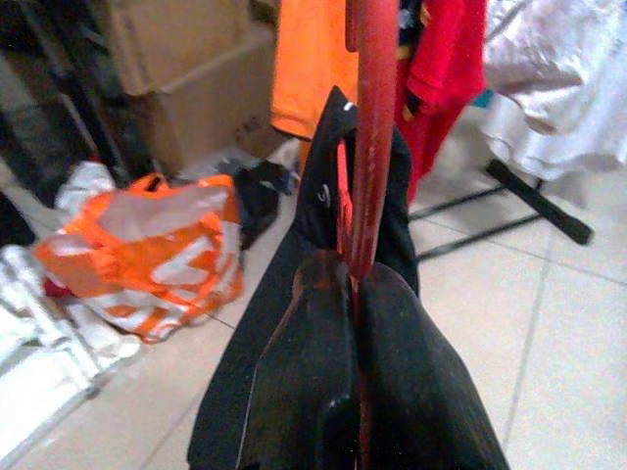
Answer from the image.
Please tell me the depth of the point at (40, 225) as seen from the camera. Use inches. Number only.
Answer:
43.8
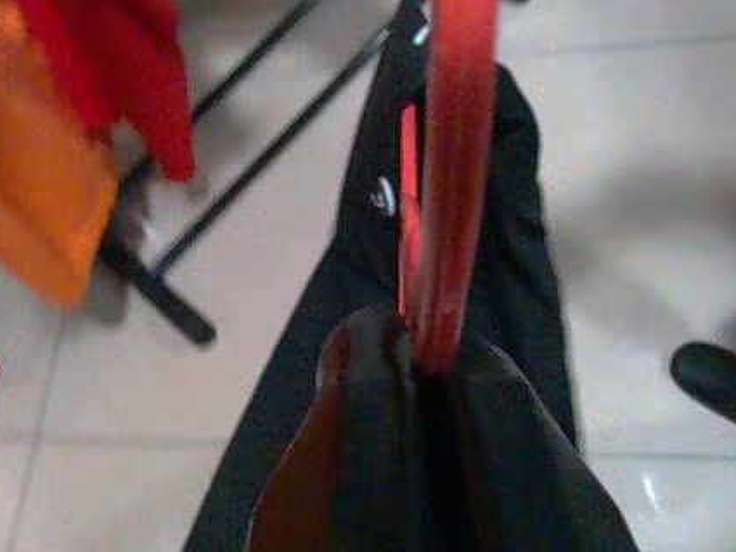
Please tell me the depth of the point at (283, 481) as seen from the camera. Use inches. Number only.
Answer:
2.7
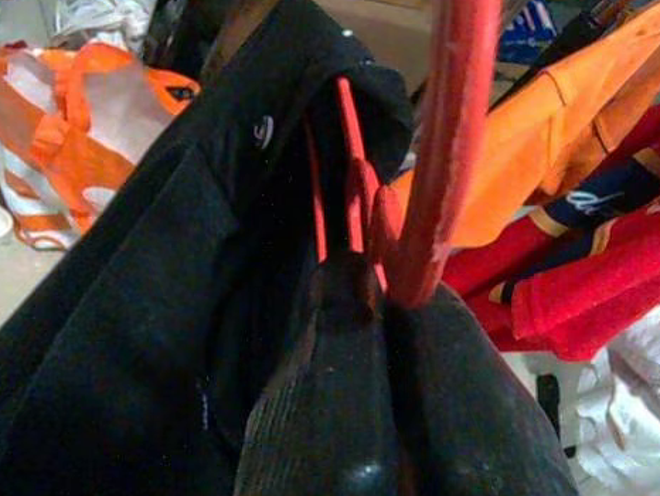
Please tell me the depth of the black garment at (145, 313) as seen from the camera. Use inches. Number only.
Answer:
6.3
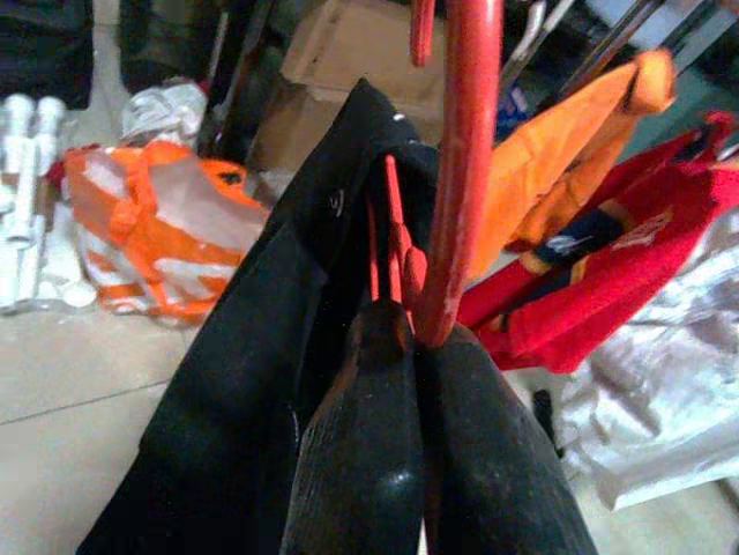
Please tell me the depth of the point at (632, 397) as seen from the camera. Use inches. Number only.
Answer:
26.7
